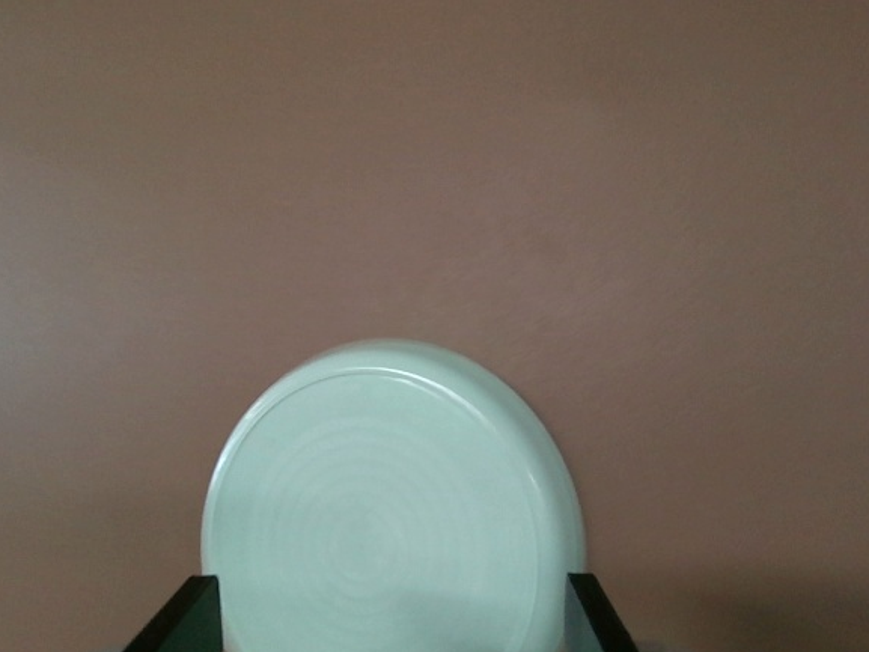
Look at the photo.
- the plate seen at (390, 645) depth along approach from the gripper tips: 9 cm
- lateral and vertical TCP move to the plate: 1 cm left / 7 cm down
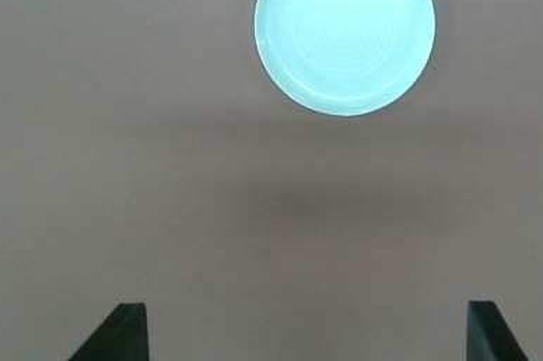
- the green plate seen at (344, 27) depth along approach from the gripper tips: 42 cm
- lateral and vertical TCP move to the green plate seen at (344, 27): 1 cm right / 11 cm up
